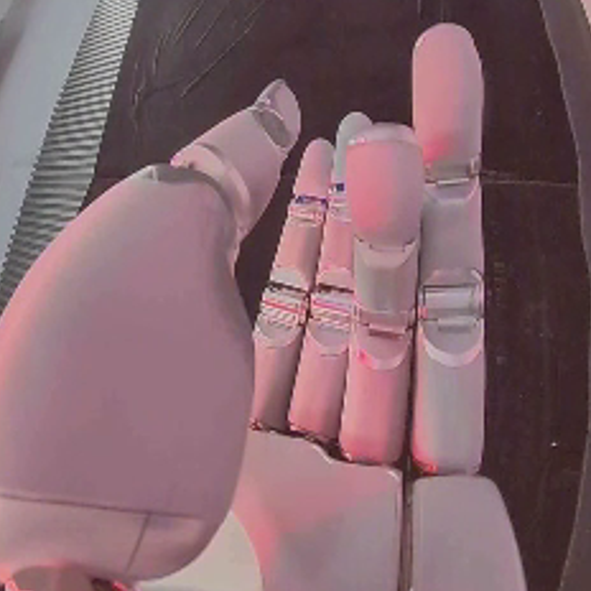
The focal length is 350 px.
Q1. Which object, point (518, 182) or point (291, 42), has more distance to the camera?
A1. point (291, 42)

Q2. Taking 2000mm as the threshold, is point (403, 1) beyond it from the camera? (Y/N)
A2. N

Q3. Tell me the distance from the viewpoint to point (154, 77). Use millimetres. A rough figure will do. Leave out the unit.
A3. 1000

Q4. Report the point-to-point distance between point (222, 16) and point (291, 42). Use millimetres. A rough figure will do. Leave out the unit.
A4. 282

